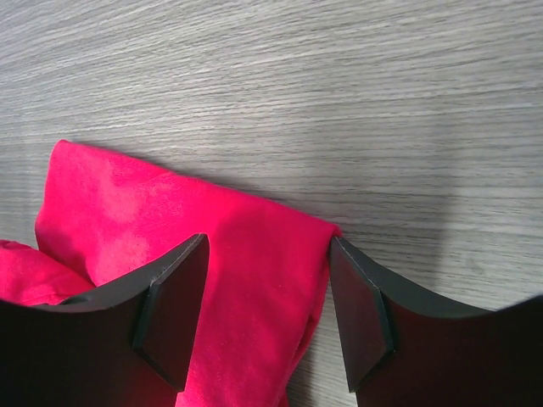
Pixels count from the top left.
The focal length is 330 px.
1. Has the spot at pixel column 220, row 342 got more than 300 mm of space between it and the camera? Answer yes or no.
no
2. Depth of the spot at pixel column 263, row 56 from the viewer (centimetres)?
about 16.0 cm
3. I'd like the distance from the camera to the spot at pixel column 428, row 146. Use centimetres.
about 13.1 cm
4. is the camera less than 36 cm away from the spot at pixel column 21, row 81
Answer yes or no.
yes
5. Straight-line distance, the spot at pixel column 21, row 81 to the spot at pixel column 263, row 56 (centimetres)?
about 22.4 cm
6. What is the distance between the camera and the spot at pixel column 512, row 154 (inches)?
about 4.6 in
